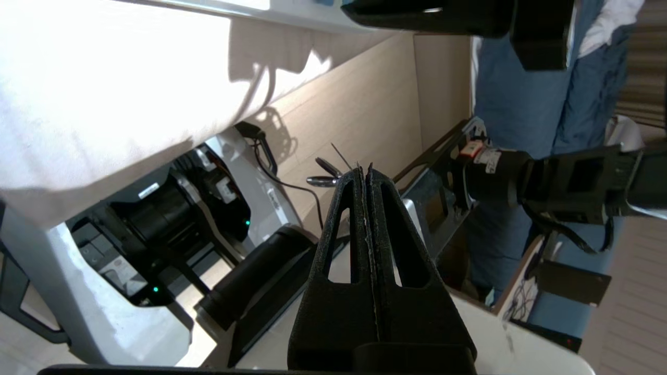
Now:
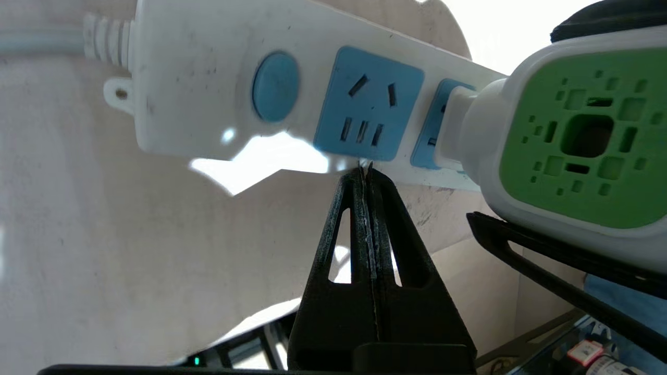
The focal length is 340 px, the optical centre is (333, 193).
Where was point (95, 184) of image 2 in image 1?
out of view
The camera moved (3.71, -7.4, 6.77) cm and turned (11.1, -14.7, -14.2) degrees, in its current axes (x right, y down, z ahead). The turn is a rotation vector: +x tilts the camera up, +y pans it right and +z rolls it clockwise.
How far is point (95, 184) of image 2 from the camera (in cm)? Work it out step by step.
In image 1: out of view, so can't triangulate
Depth by eye ≈ 9.9 cm
